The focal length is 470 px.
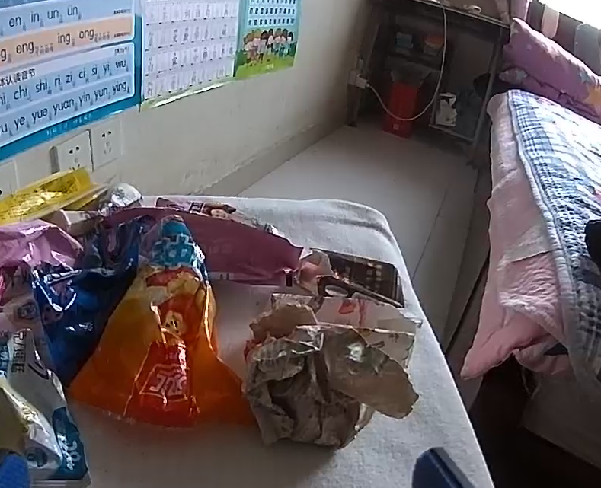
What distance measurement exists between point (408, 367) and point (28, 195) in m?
0.32

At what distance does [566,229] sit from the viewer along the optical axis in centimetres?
48.2

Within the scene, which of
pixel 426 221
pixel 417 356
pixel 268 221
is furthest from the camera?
pixel 426 221

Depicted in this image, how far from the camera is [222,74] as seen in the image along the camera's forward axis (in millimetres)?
1157

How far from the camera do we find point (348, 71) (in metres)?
2.12

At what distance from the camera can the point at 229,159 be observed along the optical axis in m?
1.35

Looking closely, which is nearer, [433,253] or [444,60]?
[433,253]

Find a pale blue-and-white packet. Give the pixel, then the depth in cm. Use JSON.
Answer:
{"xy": [33, 421], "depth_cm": 19.2}

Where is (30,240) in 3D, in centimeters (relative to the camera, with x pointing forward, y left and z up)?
(24.4, 15.8, 0.6)

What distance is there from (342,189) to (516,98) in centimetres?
73.4

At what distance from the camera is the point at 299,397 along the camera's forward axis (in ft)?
0.74

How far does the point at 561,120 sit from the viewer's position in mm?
1248

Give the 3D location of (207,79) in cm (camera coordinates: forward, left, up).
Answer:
(110.4, 21.5, 41.5)

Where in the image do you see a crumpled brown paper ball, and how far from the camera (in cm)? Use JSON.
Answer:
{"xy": [321, 375], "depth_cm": 22.9}

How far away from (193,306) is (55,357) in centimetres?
8.7

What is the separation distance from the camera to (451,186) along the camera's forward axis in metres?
1.86

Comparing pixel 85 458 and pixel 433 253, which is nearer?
pixel 85 458

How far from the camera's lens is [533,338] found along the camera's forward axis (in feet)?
1.22

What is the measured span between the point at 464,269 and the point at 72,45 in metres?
1.04

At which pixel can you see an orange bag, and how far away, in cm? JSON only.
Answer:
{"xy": [164, 362], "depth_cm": 24.4}
